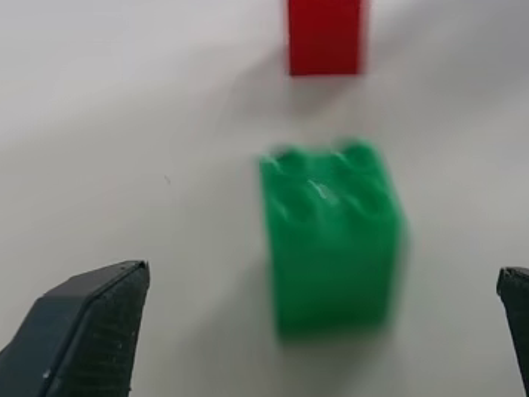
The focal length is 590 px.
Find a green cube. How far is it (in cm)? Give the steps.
Position in the image: (331, 205)
Endpoints: (327, 150), (345, 328)
Size in the image = √((345 − 327)² + (328 − 150)²) = 179 px
Real size ≈ 4.5 cm
Depth = focal length × real size / size in the image = 590 × 4.5 / 179 = 14.8 cm
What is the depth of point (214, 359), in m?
0.145
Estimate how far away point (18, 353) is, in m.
0.067
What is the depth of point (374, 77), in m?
0.231
